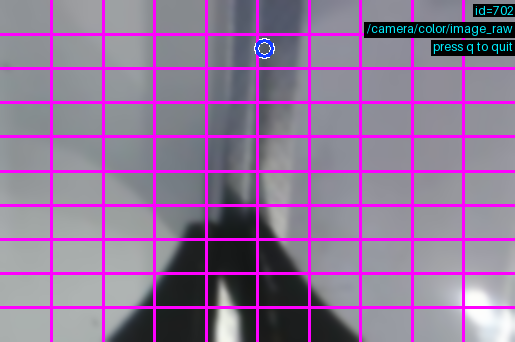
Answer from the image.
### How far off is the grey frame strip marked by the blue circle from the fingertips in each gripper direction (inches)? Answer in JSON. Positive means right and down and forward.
{"right_in": 0.2, "down_in": -2.1, "forward_in": 0.2}

